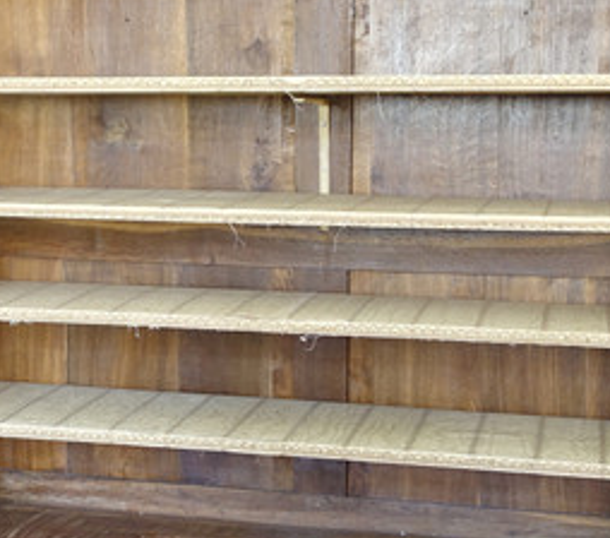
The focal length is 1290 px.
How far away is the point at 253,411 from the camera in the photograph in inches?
85.1

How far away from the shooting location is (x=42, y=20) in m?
2.26

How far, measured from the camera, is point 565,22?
2095 millimetres

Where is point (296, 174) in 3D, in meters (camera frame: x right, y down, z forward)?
(-0.02, -0.16, 2.21)

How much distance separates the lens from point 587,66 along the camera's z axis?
6.87ft

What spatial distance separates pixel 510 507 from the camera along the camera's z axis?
7.30 feet

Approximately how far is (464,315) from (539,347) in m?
0.26

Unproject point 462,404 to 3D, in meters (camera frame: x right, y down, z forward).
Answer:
(0.27, 0.23, 2.22)

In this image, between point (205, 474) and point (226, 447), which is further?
point (205, 474)

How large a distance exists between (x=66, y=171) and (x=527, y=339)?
0.90 metres

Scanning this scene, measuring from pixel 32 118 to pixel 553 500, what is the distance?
1134mm

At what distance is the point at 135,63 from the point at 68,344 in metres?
0.53

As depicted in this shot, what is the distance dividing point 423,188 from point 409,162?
0.05 meters

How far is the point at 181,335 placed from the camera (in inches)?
91.5

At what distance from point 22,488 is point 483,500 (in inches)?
34.0

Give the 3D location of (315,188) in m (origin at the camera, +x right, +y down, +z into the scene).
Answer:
(0.02, -0.14, 2.20)

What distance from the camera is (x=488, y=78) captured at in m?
1.84

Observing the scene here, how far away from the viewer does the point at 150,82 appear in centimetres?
193

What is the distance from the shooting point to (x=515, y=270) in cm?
216
